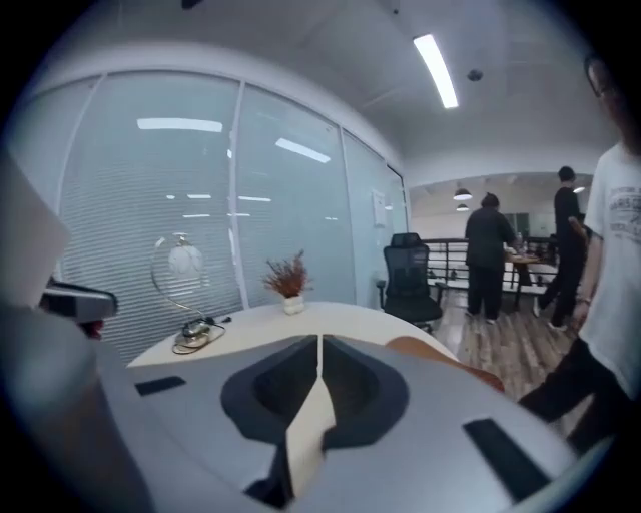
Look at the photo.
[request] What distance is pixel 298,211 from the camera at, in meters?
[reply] 1.082 m.
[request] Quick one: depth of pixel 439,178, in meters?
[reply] 2.255 m.
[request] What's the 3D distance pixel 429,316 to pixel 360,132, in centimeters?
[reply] 221.0 cm.
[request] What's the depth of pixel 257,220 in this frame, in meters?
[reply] 0.882 m.
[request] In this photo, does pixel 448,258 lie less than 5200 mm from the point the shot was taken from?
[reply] Yes.
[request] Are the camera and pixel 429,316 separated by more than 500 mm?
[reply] Yes.
